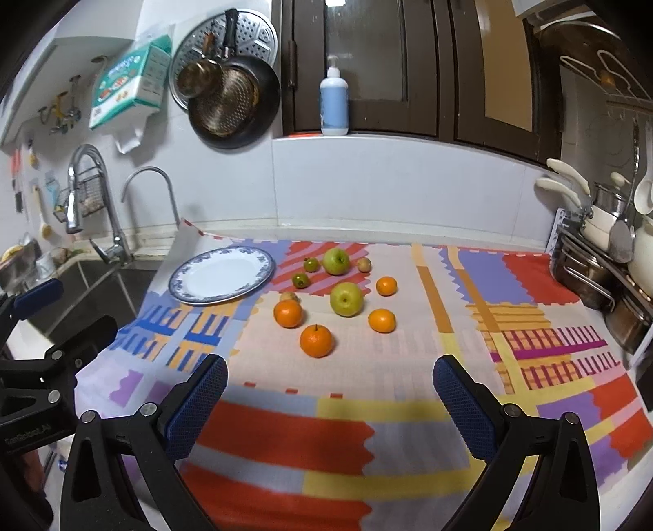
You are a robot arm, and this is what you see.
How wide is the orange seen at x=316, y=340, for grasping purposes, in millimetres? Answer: ~41 mm
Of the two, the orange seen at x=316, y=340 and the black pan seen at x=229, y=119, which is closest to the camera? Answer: the orange
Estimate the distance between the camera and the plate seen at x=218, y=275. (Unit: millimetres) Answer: ~468 mm
